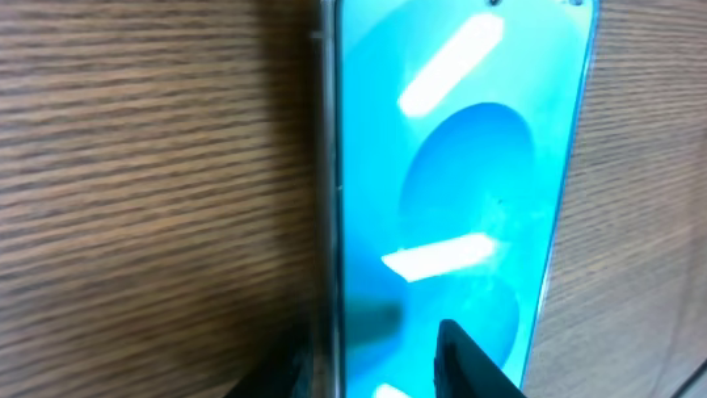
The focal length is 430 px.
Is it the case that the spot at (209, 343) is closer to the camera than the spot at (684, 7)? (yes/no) yes
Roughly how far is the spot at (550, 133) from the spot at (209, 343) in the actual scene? Just about 3.6 inches.
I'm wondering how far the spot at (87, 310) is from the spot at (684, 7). Looks like 7.2 inches.
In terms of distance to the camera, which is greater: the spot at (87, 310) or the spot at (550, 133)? The spot at (550, 133) is farther.
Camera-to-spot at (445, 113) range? The camera is 3.4 inches from the spot at (445, 113).
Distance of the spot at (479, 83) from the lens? The camera is 3.4 inches from the spot at (479, 83).
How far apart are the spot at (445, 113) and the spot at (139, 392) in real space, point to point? roughly 3.2 inches
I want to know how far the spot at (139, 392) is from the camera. I'd estimate 3.4 inches.
